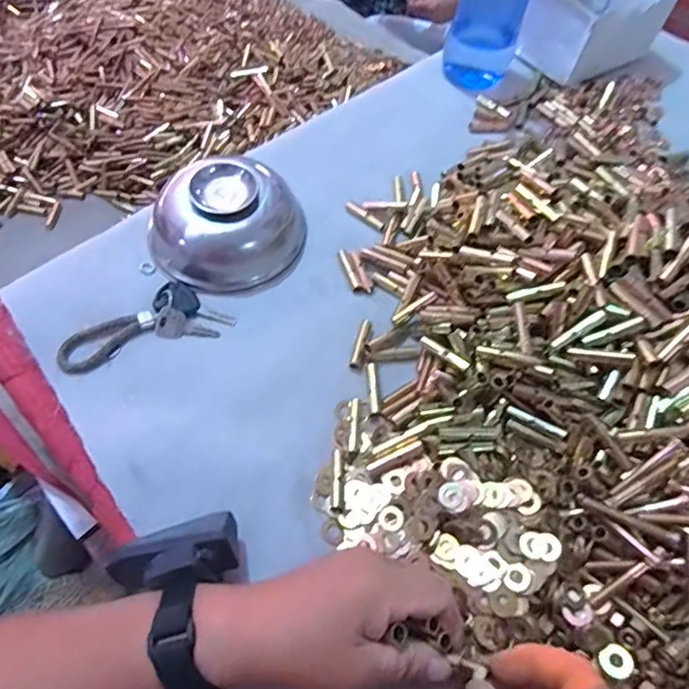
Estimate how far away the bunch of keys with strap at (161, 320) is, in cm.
46.5
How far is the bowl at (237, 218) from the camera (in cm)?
51.2
